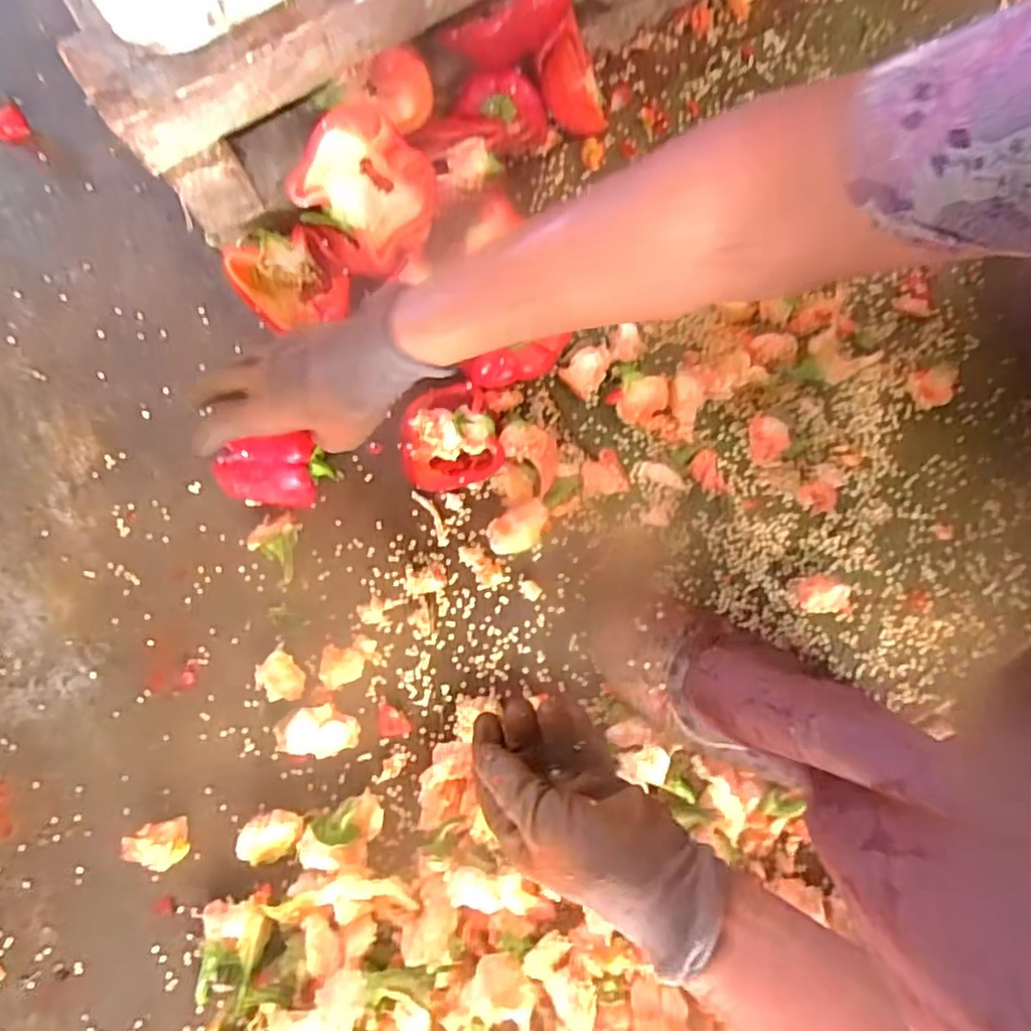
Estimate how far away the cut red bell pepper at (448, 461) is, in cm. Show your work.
Endpoints: (429, 389), (464, 488)
Physical size ≈ 8.2 cm
Apparent size = √((464 − 429)² + (488 − 389)²) = 105 px
Focal length ≈ 640 px
Distance from the camera = focal length × physical size / apparent size = 640 × 8.2 / 105 = 50.0 cm
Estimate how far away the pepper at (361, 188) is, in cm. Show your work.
Endpoints: (312, 131), (424, 241)
Physical size ≈ 12.5 cm
Apparent size = √((424 − 312)² + (241 − 131)²) = 157 px
Distance from the camera = focal length × physical size / apparent size = 640 × 12.5 / 157 = 51.0 cm
